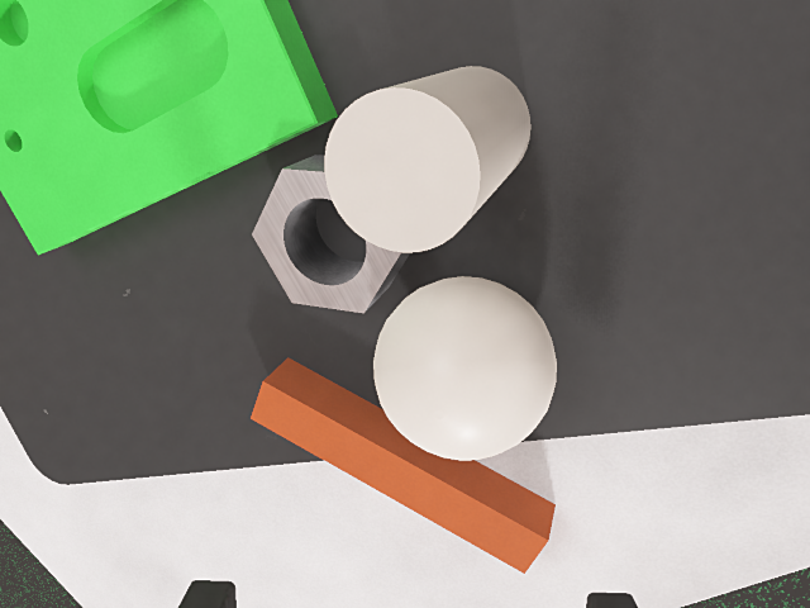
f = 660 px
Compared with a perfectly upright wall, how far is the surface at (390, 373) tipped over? approximately 51 degrees
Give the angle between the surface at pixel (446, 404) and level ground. approximately 9 degrees
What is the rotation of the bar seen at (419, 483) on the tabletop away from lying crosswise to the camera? approximately 22 degrees
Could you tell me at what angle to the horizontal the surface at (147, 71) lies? approximately 0 degrees
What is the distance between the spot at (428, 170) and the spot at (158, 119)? approximately 9 centimeters
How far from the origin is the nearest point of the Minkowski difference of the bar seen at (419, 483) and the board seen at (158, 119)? approximately 5 centimeters
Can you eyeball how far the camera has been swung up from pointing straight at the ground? approximately 30 degrees
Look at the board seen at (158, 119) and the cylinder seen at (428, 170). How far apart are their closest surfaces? approximately 2 centimeters
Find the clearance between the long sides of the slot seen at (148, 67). approximately 2 centimeters
